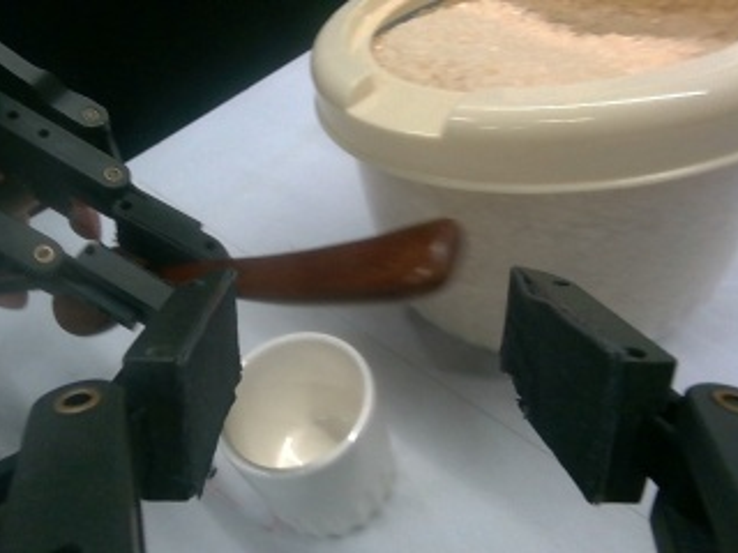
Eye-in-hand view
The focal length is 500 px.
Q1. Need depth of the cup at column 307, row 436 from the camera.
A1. about 0.239 metres

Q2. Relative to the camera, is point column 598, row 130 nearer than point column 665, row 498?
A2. no

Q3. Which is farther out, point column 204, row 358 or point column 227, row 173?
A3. point column 227, row 173

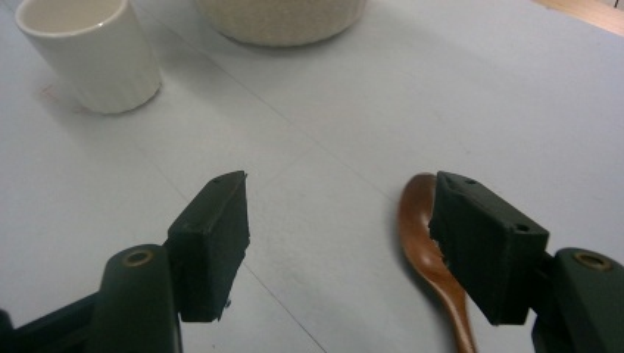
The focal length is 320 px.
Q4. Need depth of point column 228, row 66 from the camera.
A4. about 0.271 metres

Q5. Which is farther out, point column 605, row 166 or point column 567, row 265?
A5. point column 605, row 166

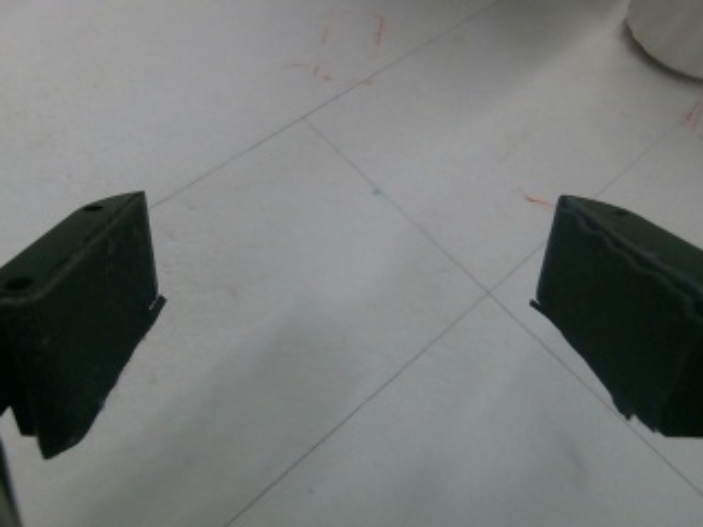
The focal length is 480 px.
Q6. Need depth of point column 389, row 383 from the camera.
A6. about 0.135 metres

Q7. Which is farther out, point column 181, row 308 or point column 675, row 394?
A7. point column 181, row 308

